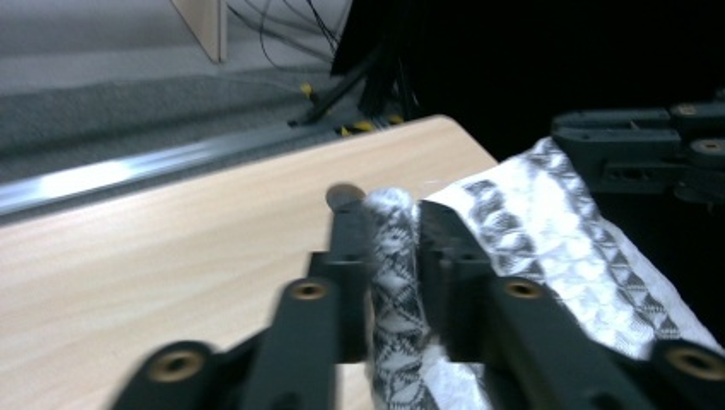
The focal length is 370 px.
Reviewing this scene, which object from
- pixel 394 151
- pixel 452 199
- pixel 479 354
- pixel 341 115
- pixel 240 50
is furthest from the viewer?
pixel 240 50

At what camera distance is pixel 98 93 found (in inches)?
48.63

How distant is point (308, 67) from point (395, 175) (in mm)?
1384

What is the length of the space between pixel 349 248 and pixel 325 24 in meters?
2.089

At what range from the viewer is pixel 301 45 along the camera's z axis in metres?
1.780

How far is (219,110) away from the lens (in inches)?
53.26

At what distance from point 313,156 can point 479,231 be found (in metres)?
0.337

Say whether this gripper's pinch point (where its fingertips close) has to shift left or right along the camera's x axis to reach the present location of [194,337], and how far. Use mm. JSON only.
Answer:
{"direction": "left", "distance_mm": 138}

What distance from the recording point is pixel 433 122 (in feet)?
1.806

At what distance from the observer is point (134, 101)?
1.259m

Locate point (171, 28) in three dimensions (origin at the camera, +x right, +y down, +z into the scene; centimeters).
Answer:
(-82.0, -76.2, 158.2)

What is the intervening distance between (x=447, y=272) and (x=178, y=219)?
1.057 ft

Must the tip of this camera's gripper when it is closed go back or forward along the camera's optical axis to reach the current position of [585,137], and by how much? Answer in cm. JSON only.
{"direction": "forward", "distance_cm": 2.9}

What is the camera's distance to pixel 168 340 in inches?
10.81

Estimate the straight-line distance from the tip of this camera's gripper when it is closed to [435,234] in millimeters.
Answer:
27

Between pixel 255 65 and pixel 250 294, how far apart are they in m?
1.471

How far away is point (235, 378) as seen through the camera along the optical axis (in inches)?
2.45

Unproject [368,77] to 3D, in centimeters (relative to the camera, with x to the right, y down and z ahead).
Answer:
(2.2, -48.9, 141.8)

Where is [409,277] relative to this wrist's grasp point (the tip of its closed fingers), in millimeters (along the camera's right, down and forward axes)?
(2, 11, -20)

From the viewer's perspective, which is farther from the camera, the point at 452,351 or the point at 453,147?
the point at 453,147

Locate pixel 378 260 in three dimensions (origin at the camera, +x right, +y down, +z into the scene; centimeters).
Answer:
(0.4, 1.4, 9.3)

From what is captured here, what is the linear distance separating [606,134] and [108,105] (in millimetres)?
1454

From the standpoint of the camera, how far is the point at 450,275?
0.075 metres

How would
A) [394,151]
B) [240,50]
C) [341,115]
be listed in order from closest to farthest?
[394,151]
[341,115]
[240,50]

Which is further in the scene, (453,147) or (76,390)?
(453,147)

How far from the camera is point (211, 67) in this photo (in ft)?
4.871

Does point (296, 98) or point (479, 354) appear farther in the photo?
point (296, 98)
